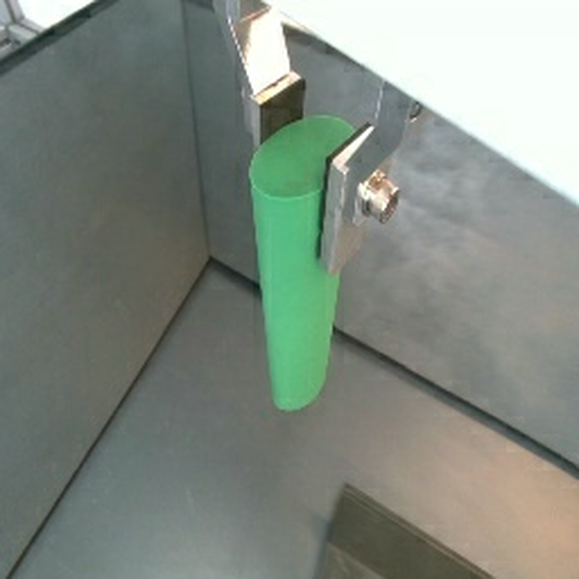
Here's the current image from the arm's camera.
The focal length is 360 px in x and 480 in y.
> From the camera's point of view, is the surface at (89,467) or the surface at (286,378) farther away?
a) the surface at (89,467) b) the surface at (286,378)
a
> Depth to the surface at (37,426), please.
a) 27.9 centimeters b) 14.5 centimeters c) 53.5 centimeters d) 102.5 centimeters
a
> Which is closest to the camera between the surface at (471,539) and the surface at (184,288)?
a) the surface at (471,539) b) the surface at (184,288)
a
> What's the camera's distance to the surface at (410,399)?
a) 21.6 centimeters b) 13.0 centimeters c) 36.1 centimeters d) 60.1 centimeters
c
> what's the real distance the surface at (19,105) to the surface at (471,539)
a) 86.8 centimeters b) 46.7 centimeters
b
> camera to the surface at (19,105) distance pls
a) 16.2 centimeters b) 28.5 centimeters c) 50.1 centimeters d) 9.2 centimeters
b
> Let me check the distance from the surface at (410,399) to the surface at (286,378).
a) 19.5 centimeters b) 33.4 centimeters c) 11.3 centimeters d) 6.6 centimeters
a
